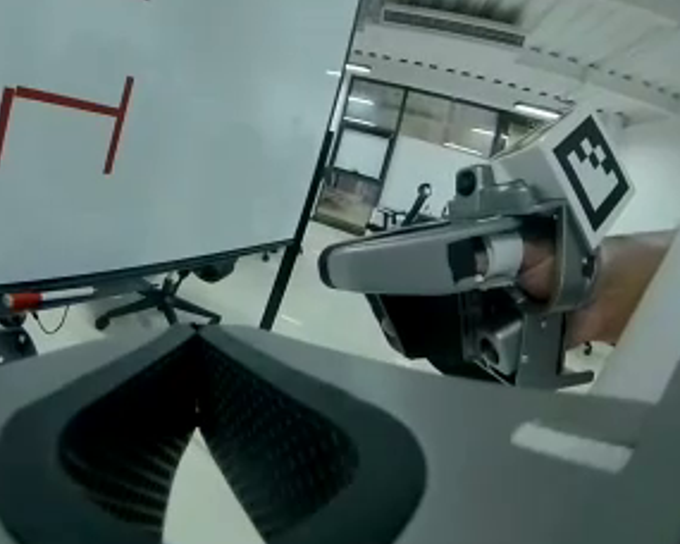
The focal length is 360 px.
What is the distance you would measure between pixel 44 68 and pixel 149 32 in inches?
5.61

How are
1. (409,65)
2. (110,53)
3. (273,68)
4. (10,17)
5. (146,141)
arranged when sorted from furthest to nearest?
1. (409,65)
2. (273,68)
3. (146,141)
4. (110,53)
5. (10,17)

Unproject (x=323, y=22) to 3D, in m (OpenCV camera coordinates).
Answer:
(-0.002, -0.536, 0.684)

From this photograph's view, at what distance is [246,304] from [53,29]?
262.3 centimetres

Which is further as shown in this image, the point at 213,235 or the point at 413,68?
the point at 413,68

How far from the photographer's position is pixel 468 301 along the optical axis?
10.02 inches

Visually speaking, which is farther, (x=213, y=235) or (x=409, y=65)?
(x=409, y=65)

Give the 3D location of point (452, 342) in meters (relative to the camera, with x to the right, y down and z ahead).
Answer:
(0.076, 0.049, 0.267)

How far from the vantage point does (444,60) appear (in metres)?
4.069

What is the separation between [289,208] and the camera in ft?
2.924

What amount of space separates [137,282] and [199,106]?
0.914ft

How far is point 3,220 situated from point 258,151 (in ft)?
1.563

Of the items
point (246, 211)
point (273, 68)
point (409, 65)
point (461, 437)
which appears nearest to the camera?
point (461, 437)

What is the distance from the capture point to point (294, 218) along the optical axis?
0.951m

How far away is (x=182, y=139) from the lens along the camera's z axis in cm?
44.3

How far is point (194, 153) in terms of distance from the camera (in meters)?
0.481

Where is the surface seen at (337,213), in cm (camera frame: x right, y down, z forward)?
(-1.4, -72.1, 465.1)

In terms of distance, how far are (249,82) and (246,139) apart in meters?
0.105

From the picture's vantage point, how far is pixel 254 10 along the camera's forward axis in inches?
18.06

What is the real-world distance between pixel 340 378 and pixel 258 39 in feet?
1.935

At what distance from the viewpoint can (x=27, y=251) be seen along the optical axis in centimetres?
29.3

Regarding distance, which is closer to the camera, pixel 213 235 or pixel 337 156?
pixel 213 235

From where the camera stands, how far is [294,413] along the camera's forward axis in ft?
0.255
